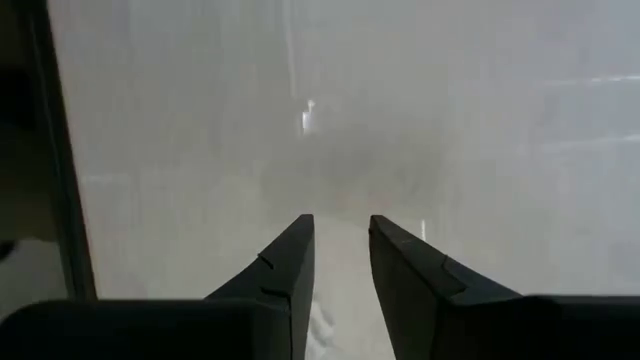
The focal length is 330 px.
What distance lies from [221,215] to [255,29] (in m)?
0.11

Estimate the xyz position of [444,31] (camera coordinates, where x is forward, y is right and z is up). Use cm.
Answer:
(18.4, 7.1, 8.5)

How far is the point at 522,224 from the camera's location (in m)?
0.19

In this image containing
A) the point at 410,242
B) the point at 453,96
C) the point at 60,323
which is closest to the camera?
the point at 60,323

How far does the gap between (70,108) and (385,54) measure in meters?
0.20

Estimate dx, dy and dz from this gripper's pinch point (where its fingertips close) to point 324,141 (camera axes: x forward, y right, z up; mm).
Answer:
(86, -7, 42)

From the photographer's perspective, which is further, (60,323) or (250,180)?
(250,180)

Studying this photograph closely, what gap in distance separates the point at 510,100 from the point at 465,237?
8.3 centimetres

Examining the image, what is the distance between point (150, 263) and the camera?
21.3 centimetres

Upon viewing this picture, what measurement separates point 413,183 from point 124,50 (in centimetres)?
19.4

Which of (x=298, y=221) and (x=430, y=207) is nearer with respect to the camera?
(x=298, y=221)

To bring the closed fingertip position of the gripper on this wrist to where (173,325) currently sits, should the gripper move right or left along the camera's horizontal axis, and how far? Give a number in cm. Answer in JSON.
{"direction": "left", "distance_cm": 2.7}

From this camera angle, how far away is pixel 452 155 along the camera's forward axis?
0.19m

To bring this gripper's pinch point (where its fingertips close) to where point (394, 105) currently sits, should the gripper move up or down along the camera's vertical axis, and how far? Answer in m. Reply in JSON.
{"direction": "up", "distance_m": 0.062}

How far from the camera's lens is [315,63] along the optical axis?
19.1 centimetres

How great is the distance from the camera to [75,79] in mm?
204

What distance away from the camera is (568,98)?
0.599 ft

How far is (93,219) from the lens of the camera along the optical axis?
21.3 centimetres

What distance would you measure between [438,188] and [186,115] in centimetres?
15.9

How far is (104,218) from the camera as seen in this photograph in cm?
21.2

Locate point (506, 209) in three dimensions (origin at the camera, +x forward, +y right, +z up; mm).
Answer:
(191, 111, -17)

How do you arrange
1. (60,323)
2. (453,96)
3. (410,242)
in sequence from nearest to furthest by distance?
(60,323), (410,242), (453,96)

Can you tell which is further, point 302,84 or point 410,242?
point 302,84

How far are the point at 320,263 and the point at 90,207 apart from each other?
0.15m

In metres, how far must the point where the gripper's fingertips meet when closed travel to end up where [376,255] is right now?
0.01

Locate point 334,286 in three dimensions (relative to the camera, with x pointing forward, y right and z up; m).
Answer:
(0.204, 0.010, -0.066)

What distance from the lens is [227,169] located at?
0.20 m
